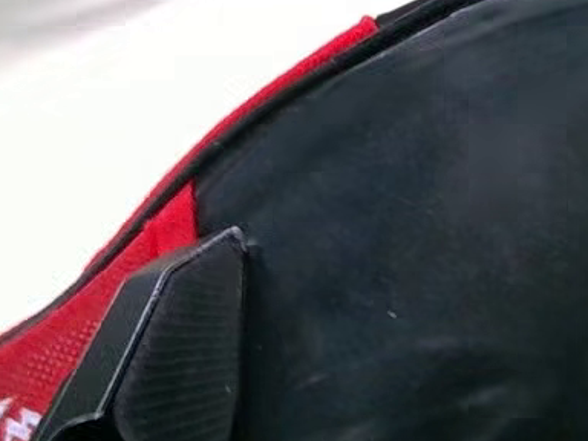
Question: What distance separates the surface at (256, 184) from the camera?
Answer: 10.6 cm.

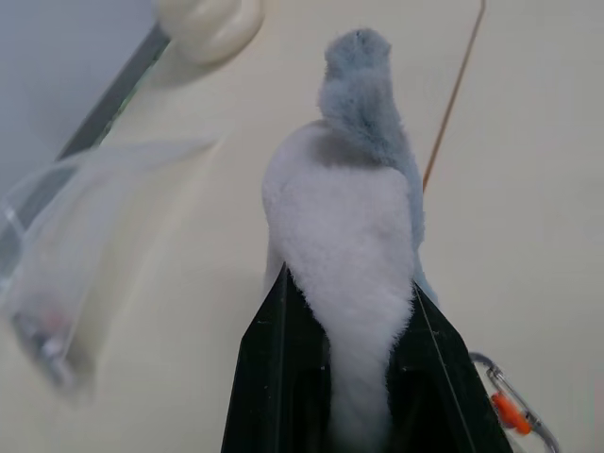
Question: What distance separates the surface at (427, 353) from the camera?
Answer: 5.8 cm.

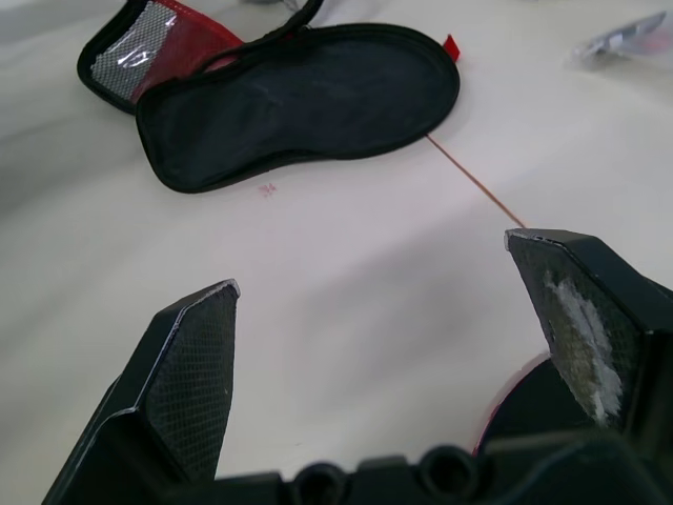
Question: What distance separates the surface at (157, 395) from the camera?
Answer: 6.3 cm.

